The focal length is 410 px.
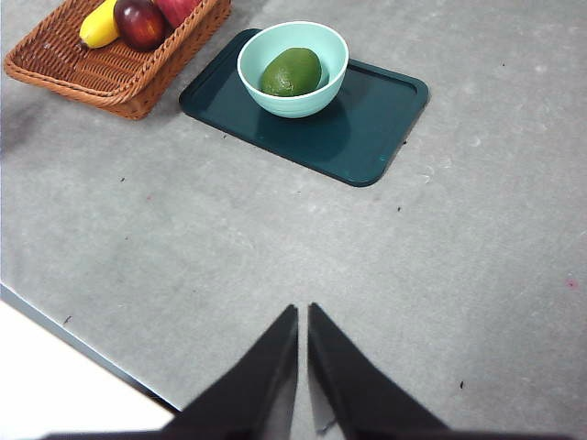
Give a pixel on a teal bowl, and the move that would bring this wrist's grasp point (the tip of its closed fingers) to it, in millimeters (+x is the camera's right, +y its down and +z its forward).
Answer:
(316, 100), offset (15, -152, 304)

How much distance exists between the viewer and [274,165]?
0.451 meters

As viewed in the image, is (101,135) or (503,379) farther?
(101,135)

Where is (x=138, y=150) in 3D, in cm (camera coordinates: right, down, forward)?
(-18.7, -7.9, 47.9)

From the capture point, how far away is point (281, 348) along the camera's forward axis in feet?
0.306

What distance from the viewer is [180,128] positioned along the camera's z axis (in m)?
0.491

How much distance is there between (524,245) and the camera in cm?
37.9

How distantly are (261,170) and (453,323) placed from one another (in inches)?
9.57

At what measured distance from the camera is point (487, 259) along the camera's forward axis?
1.230 feet

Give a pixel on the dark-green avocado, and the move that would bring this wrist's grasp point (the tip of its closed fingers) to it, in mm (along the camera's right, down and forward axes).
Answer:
(292, 72), offset (-10, -186, 320)

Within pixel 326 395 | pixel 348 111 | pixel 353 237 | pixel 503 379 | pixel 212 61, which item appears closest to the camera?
pixel 326 395

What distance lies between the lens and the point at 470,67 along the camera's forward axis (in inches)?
19.49

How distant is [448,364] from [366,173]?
0.195 metres

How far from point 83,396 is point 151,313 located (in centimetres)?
8.3

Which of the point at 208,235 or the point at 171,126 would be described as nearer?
the point at 208,235

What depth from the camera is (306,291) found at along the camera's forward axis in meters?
0.376

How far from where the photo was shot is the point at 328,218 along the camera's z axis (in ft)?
1.350

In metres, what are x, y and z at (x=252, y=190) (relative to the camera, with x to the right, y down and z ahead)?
(-0.051, -0.030, 0.437)

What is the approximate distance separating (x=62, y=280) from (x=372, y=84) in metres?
0.395
